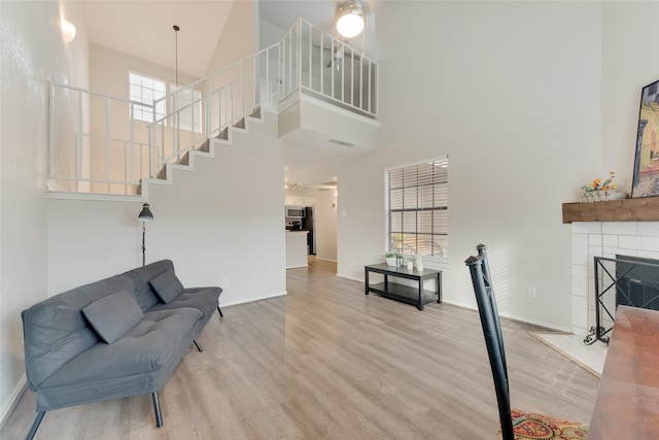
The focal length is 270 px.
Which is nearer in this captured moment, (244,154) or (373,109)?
(244,154)

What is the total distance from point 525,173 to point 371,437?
3036mm

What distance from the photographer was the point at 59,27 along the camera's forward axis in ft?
9.61

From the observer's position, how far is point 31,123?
6.92 feet

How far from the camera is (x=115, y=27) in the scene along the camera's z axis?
5301 mm

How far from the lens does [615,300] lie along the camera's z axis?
94.7 inches

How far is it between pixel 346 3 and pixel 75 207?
15.3ft

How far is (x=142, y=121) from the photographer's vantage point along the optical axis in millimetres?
6203

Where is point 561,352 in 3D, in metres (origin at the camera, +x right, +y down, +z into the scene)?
(2.02, 1.15, 2.34)

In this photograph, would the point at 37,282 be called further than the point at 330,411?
Yes

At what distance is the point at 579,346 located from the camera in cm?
243

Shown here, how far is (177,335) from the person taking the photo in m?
1.85

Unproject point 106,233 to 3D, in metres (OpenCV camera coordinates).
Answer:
(-2.42, 0.15, 2.92)

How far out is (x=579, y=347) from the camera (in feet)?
7.89

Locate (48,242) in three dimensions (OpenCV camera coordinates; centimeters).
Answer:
(-271, 22, 260)

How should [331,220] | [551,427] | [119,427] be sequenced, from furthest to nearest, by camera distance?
[331,220] → [119,427] → [551,427]

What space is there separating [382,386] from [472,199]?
2.60m

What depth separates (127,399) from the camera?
1.83 meters

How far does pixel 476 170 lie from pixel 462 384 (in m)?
2.54

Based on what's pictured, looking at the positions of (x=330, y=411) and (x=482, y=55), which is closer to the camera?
(x=330, y=411)

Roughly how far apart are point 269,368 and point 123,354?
1.02 meters

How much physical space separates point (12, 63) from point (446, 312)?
453 centimetres

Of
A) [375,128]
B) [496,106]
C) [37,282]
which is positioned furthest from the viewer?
[375,128]
